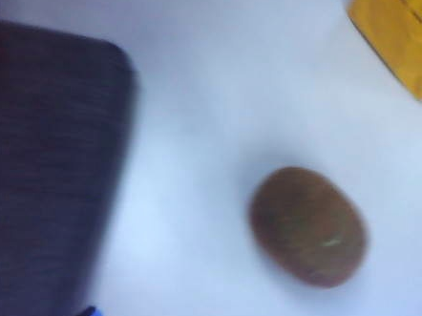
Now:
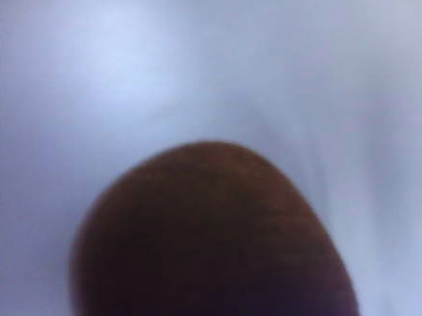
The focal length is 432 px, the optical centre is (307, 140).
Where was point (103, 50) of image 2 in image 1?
[234, 140]
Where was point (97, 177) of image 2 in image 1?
[244, 194]
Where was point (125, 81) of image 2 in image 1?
[246, 151]
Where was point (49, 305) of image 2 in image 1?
[237, 255]
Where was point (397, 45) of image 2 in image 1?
[361, 110]
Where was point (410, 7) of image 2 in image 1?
[361, 92]
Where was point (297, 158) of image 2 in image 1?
[328, 170]
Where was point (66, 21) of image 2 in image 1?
[216, 131]
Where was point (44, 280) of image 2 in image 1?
[233, 244]
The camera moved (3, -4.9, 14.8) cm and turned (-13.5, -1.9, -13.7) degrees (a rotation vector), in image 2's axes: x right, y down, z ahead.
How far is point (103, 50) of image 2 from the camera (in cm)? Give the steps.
Same point in image 1: (234, 140)
Lens distortion: small
Corrected for the turn = (234, 140) rotated by (13.5, 1.9, 13.7) degrees = (261, 21)
Disparity in x = 261 - 103 = 158 px
Pixels from centre = 261 - 307 = -46 px
Depth = (focal length * move right - pixels from centre * move ahead) / disparity = (432 * 3 - (-46) * 14.8) / 158 = (1296 - (-680.8)) / 158 = 1976.8 / 158 = 12.5 cm
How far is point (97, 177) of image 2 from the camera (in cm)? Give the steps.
Same point in image 1: (244, 194)
Lens distortion: small
Corrected for the turn = (244, 194) rotated by (13.5, 1.9, 13.7) degrees = (260, 78)
Disparity in x = 260 - 97 = 163 px
Pixels from centre = 260 - 307 = -47 px
Depth = (focal length * move right - pixels from centre * move ahead) / disparity = (432 * 3 - (-47) * 14.8) / 163 = (1296 - (-695.6)) / 163 = 1991.6 / 163 = 12.2 cm
